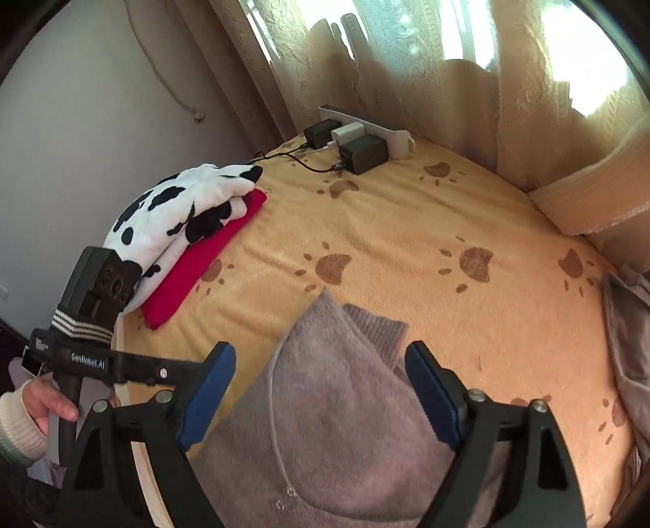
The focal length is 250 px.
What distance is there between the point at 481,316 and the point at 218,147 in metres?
1.093

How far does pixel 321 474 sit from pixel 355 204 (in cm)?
29.8

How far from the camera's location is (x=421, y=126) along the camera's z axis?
33.4cm

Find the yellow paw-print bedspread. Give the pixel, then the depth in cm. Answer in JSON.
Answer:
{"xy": [406, 252], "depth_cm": 25.5}

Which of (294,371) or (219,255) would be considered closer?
(294,371)

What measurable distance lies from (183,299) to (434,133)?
467 mm

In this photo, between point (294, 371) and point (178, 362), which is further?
point (294, 371)

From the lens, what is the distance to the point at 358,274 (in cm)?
25.9

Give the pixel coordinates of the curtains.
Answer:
(446, 61)

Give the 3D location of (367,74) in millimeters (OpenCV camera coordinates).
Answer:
(87, -364, 337)

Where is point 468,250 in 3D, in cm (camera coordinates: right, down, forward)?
(15.8, -2.8, 23.1)

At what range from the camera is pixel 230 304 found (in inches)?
11.59

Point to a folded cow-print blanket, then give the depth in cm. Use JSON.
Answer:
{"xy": [178, 215], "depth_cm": 27.1}

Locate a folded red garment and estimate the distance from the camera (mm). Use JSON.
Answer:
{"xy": [203, 264], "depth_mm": 339}

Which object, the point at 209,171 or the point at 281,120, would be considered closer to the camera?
the point at 209,171

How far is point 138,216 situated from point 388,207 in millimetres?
334

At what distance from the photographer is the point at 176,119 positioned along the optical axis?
2.379ft

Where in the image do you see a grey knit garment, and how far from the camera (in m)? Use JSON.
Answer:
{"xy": [336, 406], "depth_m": 0.167}

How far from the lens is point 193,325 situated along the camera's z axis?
29.5 centimetres

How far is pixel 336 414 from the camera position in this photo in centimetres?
16.4

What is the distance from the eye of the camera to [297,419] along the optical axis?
164mm

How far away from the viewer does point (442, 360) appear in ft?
0.613
